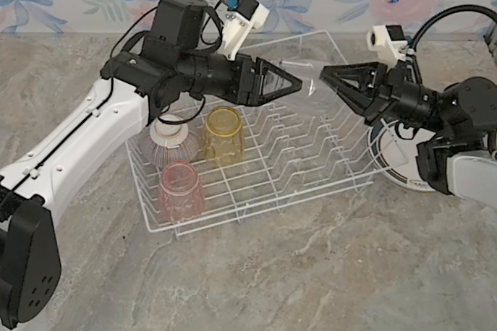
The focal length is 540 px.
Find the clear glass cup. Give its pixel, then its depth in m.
(361, 238), 0.925 m
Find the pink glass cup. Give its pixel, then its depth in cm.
(181, 196), 87.1 cm
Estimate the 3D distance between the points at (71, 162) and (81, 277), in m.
0.445
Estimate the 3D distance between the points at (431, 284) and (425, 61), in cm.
50.3
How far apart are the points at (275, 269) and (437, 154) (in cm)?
33.4
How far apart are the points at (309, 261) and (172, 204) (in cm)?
25.2
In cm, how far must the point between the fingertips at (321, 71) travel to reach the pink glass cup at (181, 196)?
30.1
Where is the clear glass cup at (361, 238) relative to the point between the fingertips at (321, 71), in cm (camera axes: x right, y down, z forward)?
10.1, 27.9, 15.2
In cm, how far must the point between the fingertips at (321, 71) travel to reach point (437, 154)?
19.0
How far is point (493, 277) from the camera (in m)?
0.887
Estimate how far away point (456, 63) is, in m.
1.182
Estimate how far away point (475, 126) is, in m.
0.665
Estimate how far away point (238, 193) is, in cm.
97.6
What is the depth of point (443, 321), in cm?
84.6
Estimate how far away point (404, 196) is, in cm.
98.4
